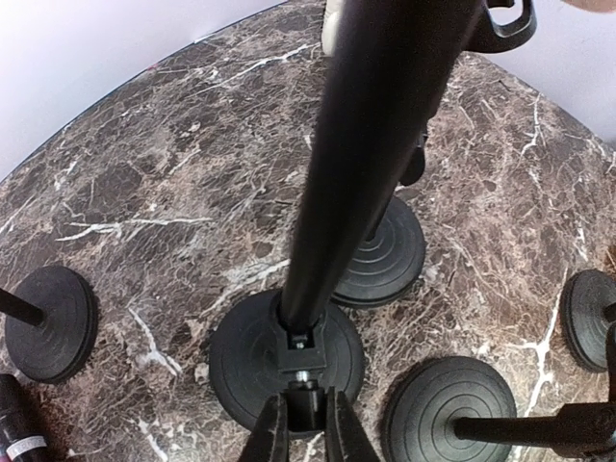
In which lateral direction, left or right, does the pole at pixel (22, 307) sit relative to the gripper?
Left.
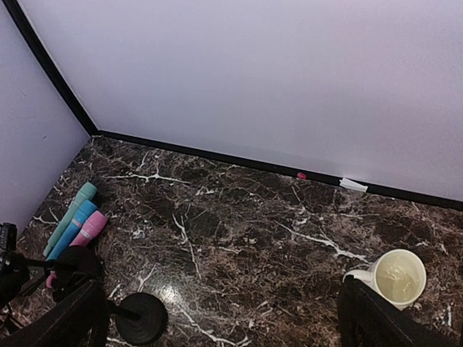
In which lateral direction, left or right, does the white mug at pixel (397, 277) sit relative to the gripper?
Right.
